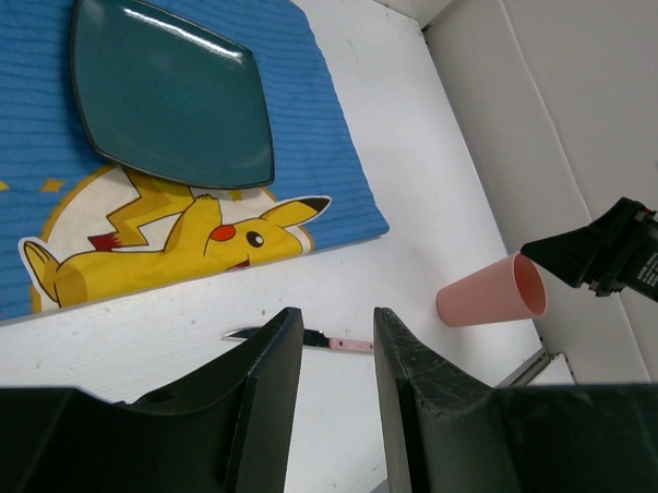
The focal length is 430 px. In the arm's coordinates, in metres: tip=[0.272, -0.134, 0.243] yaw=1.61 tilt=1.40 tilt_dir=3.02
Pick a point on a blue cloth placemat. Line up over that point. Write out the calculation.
Blue cloth placemat: at (71, 215)
Going straight down, the gripper lands at: (131, 397)
Offset right in the image ≈ -0.070 m
Offset up in the image ≈ 0.125 m
Image right, in the arm's axes = (cos(yaw), sin(yaw)) = (cos(1.61), sin(1.61)) = (-0.039, 0.999)
Image up, in the arm's axes = (-sin(yaw), cos(yaw)) = (-0.999, -0.039)
Move = offset right · image right + offset up · image up = -0.070 · (-0.039, 0.999) + 0.125 · (-0.999, -0.039) = (-0.122, -0.075) m
Target = tip + move = (0.272, -0.134) + (-0.122, -0.075) = (0.150, -0.209) m
Distance to move = √((-0.122)² + (-0.075)²) = 0.143 m
Lined up to begin with (within 0.02 m)? 0.143 ≥ 0.02, so no
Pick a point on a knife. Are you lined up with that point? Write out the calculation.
Knife: at (313, 338)
Going straight down, the gripper lands at: (131, 397)
Offset right in the image ≈ 0.162 m
Offset up in the image ≈ 0.076 m
Image right, in the arm's axes = (cos(yaw), sin(yaw)) = (cos(1.61), sin(1.61)) = (-0.039, 0.999)
Image up, in the arm's axes = (-sin(yaw), cos(yaw)) = (-0.999, -0.039)
Move = offset right · image right + offset up · image up = 0.162 · (-0.039, 0.999) + 0.076 · (-0.999, -0.039) = (-0.082, 0.159) m
Target = tip + move = (0.272, -0.134) + (-0.082, 0.159) = (0.190, 0.025) m
Distance to move = √((-0.082)² + 0.159²) = 0.179 m
Lined up (within 0.02 m)? 0.179 ≥ 0.02, so no
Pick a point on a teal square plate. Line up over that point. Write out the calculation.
Teal square plate: at (170, 95)
Going straight down, the gripper lands at: (131, 397)
Offset right in the image ≈ -0.026 m (measured in the arm's xy plane; from this camera angle, the point appears right of the landing spot)
Offset up in the image ≈ 0.269 m
Image right, in the arm's axes = (cos(yaw), sin(yaw)) = (cos(1.61), sin(1.61)) = (-0.039, 0.999)
Image up, in the arm's axes = (-sin(yaw), cos(yaw)) = (-0.999, -0.039)
Move = offset right · image right + offset up · image up = -0.026 · (-0.039, 0.999) + 0.269 · (-0.999, -0.039) = (-0.268, -0.036) m
Target = tip + move = (0.272, -0.134) + (-0.268, -0.036) = (0.004, -0.170) m
Distance to move = √((-0.268)² + (-0.036)²) = 0.270 m
Lined up to begin with (within 0.02 m)? 0.270 ≥ 0.02, so no
